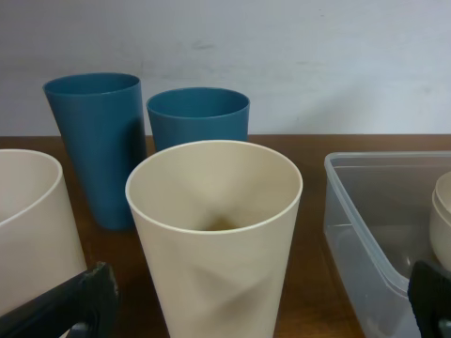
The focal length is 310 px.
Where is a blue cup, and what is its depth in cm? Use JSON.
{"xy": [95, 102], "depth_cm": 28.0}
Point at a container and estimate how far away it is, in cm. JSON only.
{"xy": [381, 182], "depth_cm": 35.8}
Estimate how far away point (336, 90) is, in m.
0.625
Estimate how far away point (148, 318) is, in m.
0.272
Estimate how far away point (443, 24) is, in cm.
58.6
